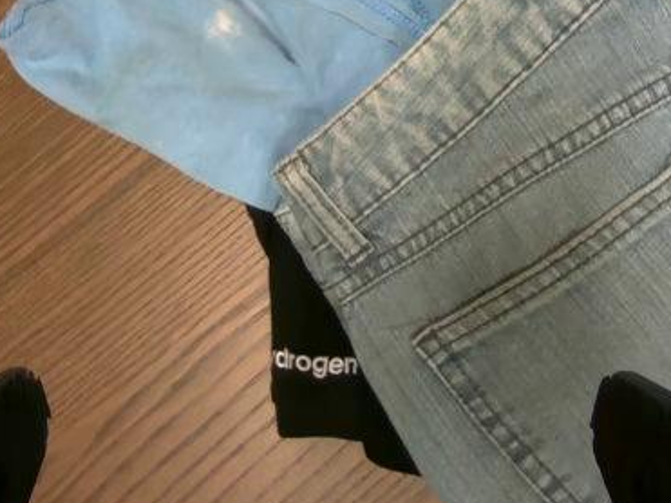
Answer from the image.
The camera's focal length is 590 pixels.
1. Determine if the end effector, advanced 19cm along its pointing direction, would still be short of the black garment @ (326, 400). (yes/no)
no
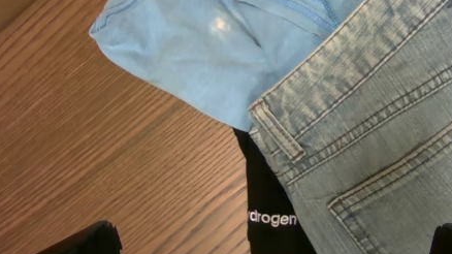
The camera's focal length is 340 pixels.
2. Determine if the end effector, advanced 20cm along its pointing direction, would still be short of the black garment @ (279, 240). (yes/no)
no
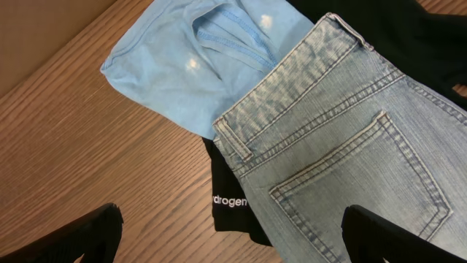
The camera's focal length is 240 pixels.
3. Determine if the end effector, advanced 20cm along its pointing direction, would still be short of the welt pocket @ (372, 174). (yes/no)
no
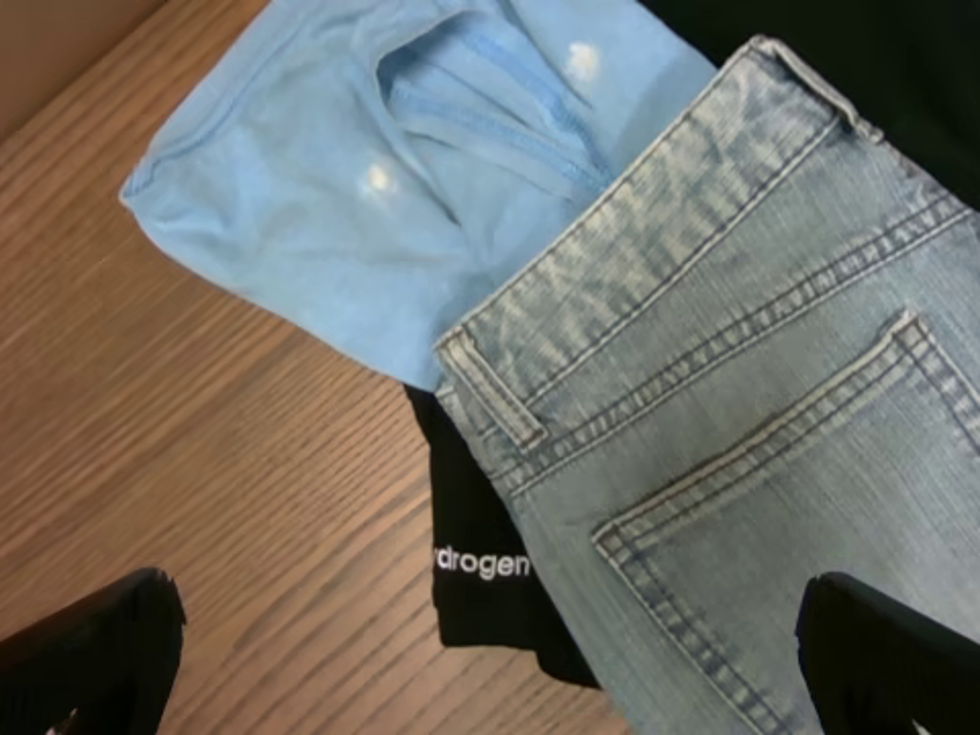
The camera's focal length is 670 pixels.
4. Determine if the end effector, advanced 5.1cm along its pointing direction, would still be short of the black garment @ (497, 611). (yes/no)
yes
